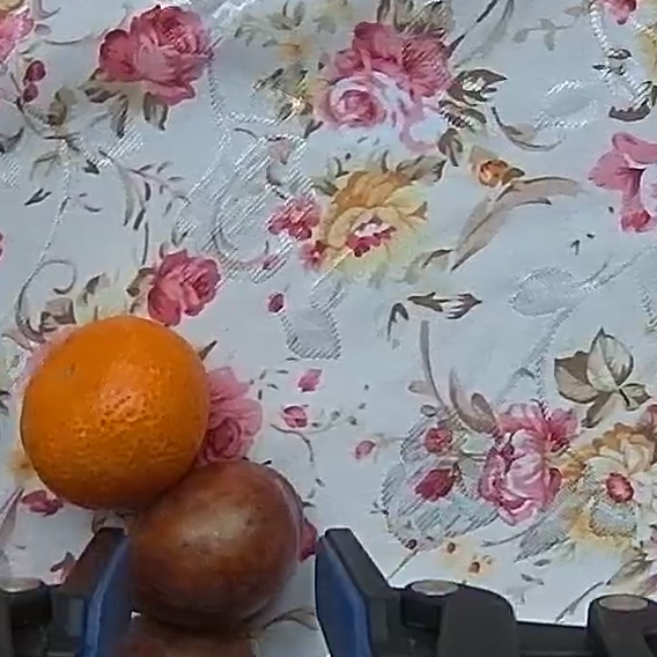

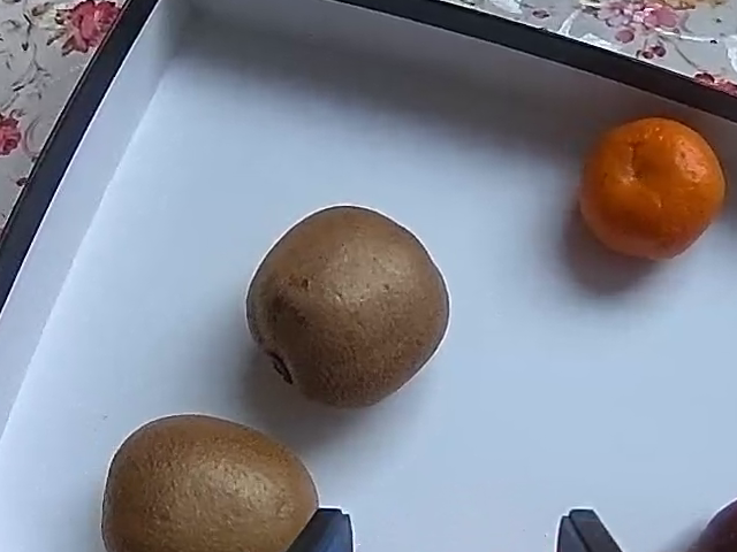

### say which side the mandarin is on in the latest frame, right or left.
Right.

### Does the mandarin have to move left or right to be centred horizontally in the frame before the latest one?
Right.

